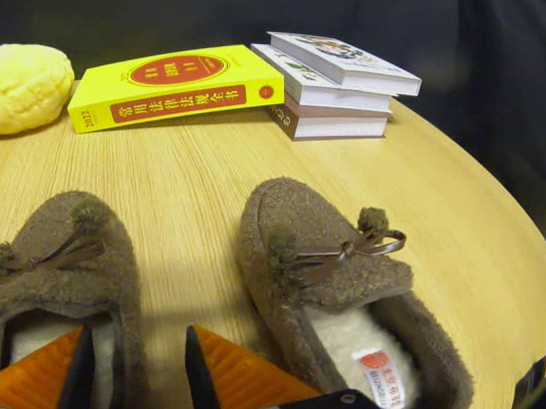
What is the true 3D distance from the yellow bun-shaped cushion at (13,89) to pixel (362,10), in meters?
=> 0.777 metres
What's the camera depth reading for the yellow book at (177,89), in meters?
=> 0.349 metres
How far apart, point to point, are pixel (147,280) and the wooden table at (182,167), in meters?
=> 0.154 metres
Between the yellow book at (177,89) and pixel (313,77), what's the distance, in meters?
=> 0.190 metres
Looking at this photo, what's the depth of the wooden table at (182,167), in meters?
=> 0.321 metres
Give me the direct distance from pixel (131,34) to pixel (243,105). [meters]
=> 0.347 metres
